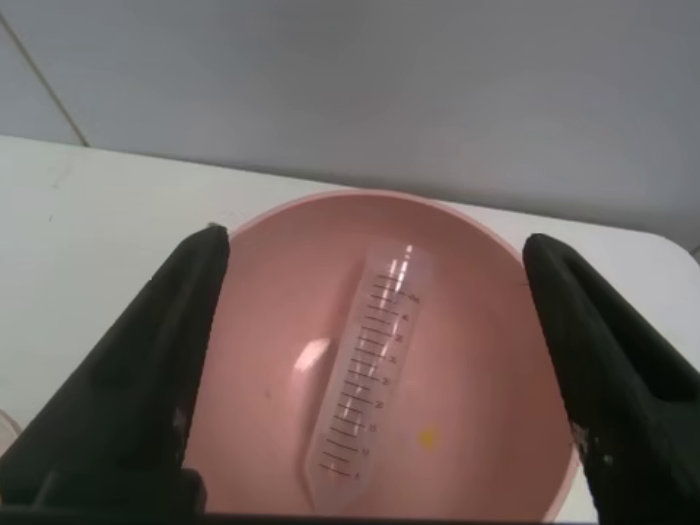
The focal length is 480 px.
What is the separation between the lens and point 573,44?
19.8 cm

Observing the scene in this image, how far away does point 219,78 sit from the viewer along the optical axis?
241 mm

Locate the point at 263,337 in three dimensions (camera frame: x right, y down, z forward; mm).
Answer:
(-40, 35, 217)

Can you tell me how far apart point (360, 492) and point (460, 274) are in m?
0.103

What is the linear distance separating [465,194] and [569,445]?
169mm

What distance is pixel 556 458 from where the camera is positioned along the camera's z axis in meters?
0.156

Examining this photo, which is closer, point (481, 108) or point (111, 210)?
point (481, 108)

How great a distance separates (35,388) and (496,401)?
222 mm

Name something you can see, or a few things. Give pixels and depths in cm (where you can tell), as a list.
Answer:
- pink bowl [260, 305]: 21.3 cm
- empty clear graduated tube [374, 363]

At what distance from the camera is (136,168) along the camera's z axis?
299 millimetres

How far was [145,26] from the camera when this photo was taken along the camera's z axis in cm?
22.0

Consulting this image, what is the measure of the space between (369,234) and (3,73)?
0.763 ft

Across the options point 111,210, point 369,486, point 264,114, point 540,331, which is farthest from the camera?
point 111,210

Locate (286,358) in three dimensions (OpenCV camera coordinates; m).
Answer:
(-0.031, 0.046, 0.227)

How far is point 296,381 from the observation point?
8.90 inches

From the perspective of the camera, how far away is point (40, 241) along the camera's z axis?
0.891 feet

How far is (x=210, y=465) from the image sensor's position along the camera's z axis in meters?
0.175
